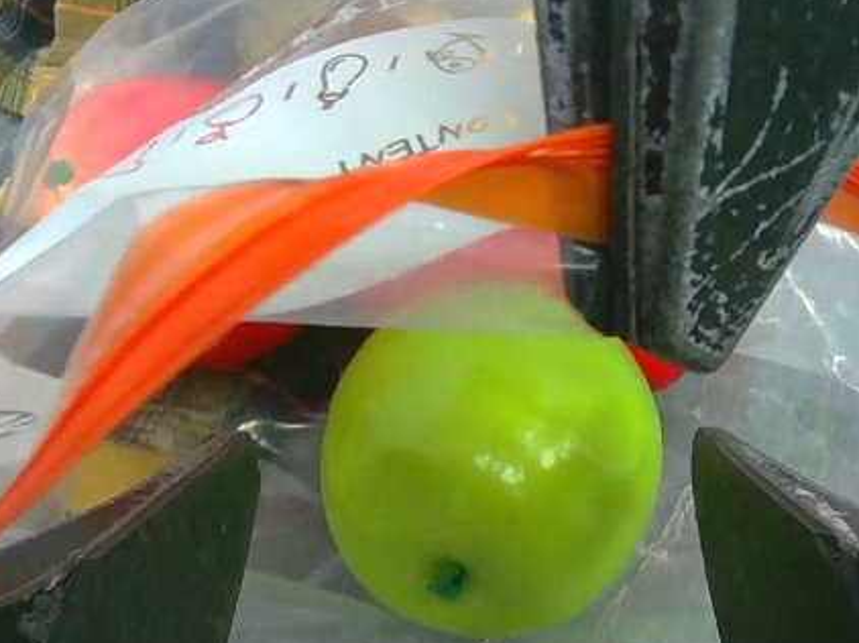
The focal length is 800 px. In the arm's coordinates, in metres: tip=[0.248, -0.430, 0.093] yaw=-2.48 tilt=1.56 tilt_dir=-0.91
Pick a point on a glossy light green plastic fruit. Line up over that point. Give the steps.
Glossy light green plastic fruit: pixel (493, 438)
Spot straight below the gripper: (472, 447)
Gap right in the picture ≈ 0.004 m
Gap up in the picture ≈ 0.003 m
Picture right, in the arm's axes = (cos(yaw), sin(yaw)) = (cos(-2.48), sin(-2.48)) = (-0.789, -0.614)
Picture up, in the arm's axes = (-sin(yaw), cos(yaw)) = (0.614, -0.789)
Move = gap right × picture right + gap up × picture up = 0.004 × (-0.789, -0.614) + 0.003 × (0.614, -0.789) = (-0.001, -0.005) m
New position = tip + move = (0.248, -0.430) + (-0.001, -0.005) = (0.247, -0.435) m
Distance to move = √((-0.001)² + (-0.005)²) = 0.005 m
Lined up before moving (within 0.02 m)? 0.005 < 0.02, so yes
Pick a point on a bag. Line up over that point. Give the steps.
Bag: pixel (330, 102)
Spot straight below the gripper: (472, 447)
Gap right in the picture ≈ -0.019 m
Gap up in the picture ≈ 0.013 m
Picture right, in the arm's axes = (cos(yaw), sin(yaw)) = (cos(-2.48), sin(-2.48)) = (-0.789, -0.614)
Picture up, in the arm's axes = (-sin(yaw), cos(yaw)) = (0.614, -0.789)
Move = gap right × picture right + gap up × picture up = -0.019 × (-0.789, -0.614) + 0.013 × (0.614, -0.789) = (0.023, 0.001) m
New position = tip + move = (0.248, -0.430) + (0.023, 0.001) = (0.271, -0.429) m
Distance to move = √(0.023² + 0.001²) = 0.023 m
Lined up before moving (within 0.02 m)? 0.023 ≥ 0.02, so no
